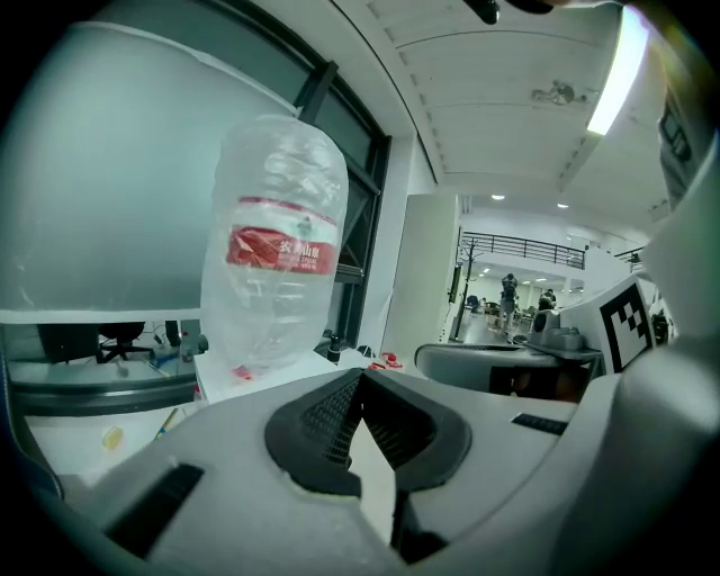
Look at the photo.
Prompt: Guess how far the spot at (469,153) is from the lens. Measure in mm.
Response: About 1670 mm

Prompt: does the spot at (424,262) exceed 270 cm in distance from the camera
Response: No

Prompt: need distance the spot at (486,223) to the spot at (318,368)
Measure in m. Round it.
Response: About 7.60 m

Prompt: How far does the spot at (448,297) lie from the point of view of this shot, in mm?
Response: About 1348 mm

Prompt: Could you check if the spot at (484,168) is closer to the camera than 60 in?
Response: No

